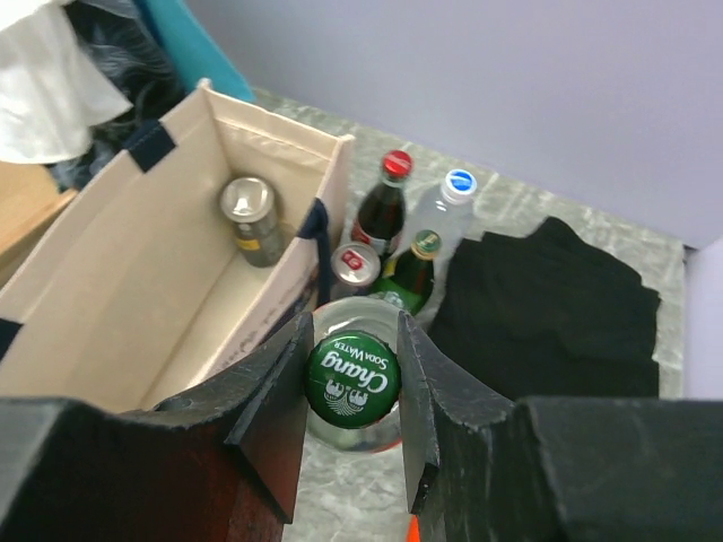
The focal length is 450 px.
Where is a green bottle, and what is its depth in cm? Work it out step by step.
Location: (404, 285)
Opposite edges: (395, 259), (433, 285)
Size in the image = √((433 − 395)² + (285 − 259)²) = 46 px
True size ≈ 5.2 cm
Distance = focal length × true size / size in the image = 450 × 5.2 / 46 = 50.9 cm
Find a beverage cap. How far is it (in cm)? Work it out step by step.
Location: (353, 377)
Opposite edges: (352, 331), (352, 428)
Size in the image = 428 − 331 = 97 px
True size ≈ 2.7 cm
Distance = focal length × true size / size in the image = 450 × 2.7 / 97 = 12.5 cm
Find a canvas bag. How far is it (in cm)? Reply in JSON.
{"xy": [137, 298], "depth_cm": 44.2}
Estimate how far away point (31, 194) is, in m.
0.590
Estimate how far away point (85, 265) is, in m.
0.361
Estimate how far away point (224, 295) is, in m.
0.575
